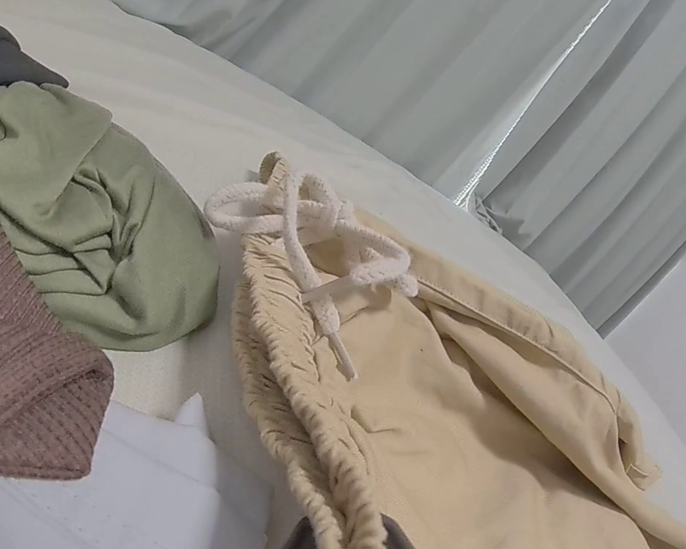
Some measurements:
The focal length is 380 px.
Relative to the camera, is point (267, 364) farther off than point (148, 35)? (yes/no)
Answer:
No
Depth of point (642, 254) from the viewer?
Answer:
Roughly 158.9 cm
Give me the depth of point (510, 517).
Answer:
Roughly 13.4 cm
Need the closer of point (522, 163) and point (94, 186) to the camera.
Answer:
Point (94, 186)
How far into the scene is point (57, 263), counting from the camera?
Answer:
Roughly 10.5 cm
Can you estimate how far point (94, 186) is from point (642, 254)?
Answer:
Roughly 213.9 cm
